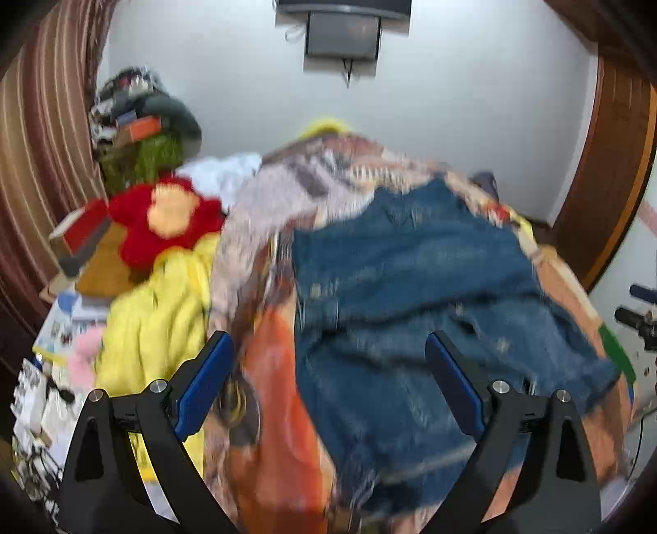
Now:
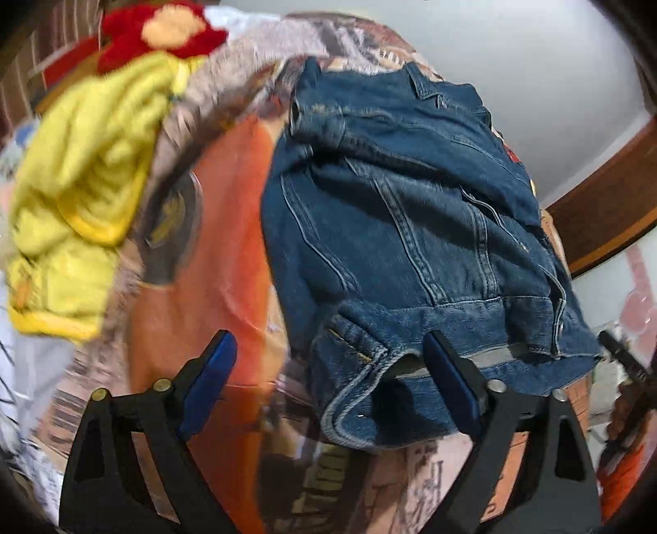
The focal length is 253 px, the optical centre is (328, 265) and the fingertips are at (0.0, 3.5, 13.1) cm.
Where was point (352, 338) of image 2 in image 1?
[361, 466]
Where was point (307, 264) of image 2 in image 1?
[335, 422]
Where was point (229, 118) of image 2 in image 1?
[253, 312]
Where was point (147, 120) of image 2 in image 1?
[197, 339]
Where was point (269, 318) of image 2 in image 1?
[320, 457]
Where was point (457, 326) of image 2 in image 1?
[439, 440]
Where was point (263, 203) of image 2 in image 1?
[297, 383]
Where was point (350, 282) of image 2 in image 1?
[363, 427]
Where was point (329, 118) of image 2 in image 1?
[325, 302]
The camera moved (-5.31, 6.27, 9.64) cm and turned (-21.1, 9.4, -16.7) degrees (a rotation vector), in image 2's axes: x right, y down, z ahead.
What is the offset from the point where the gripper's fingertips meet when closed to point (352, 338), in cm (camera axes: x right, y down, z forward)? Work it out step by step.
Match in image 1: (361, 466)
Lens distortion: too large to triangulate
Depth by eye ~ 10.6 cm
Right of the camera = (x - centre x) * depth / focal length = (352 - 328) * 10.6 / 253 = 1.0 cm
Down from the camera = (y - centre y) * depth / focal length = (338 - 265) * 10.6 / 253 = 3.1 cm
Offset = (right, down, depth) - fingertips = (1.0, 3.1, 10.6) - (0.0, 3.5, 13.1) = (1.0, -0.4, -2.5) cm
Between the fingers? yes
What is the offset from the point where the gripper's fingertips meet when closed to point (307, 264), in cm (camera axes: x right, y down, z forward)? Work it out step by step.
Match in image 1: (335, 422)
Lens distortion: too large to triangulate
Depth by eye ~ 16.3 cm
Right of the camera = (x - centre x) * depth / focal length = (307 - 328) * 16.3 / 253 = -1.4 cm
Down from the camera = (y - centre y) * depth / focal length = (264 - 265) * 16.3 / 253 = -0.1 cm
Offset = (right, down, depth) - fingertips = (-1.4, -0.1, 16.3) - (0.0, 3.5, 13.1) = (-1.4, -3.6, 3.2) cm
Between the fingers? no
